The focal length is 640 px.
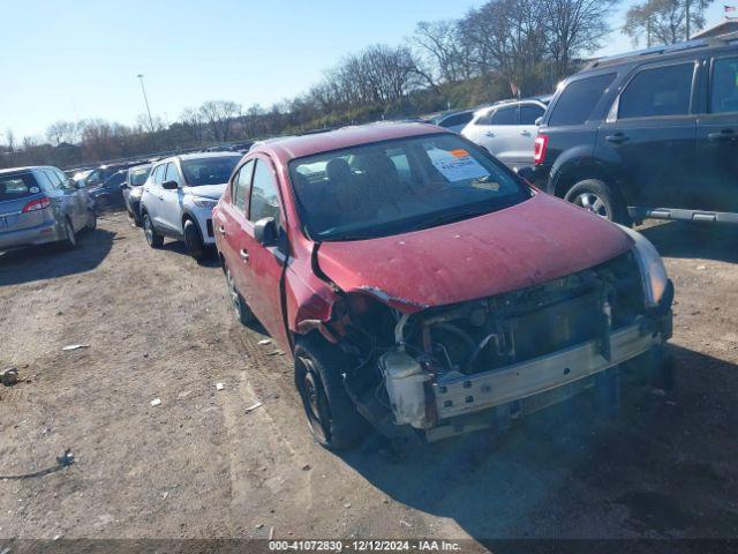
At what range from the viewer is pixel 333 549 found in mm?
3131

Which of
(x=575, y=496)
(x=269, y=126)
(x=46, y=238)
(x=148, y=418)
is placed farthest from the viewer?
(x=269, y=126)

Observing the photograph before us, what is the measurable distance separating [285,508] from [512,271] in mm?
1782

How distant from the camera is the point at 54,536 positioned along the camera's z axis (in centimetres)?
359

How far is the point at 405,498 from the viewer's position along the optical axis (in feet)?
11.3

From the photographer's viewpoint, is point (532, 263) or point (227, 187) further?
point (227, 187)

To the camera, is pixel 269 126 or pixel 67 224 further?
pixel 269 126

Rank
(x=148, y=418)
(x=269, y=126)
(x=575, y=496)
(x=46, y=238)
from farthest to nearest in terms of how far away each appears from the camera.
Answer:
(x=269, y=126) > (x=46, y=238) > (x=148, y=418) > (x=575, y=496)

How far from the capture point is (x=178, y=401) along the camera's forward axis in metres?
5.17

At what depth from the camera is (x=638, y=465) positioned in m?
3.42

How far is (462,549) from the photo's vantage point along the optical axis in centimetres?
301

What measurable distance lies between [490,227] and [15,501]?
3.41 metres

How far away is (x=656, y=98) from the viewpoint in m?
6.82

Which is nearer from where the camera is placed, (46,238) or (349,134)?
(349,134)

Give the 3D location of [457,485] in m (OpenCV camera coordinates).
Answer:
(0.48, 1.14, 3.51)

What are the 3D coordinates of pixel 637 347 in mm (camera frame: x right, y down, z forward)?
(1446, 382, 3449)

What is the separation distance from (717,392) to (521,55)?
50.4 meters

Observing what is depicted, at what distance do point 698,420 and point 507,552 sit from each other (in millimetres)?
1592

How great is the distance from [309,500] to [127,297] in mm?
6302

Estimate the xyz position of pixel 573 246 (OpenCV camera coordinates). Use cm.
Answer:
(111, -17, 348)

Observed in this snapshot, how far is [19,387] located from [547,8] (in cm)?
5008

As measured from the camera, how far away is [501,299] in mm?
3260

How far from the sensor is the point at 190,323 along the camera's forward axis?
7.24 meters
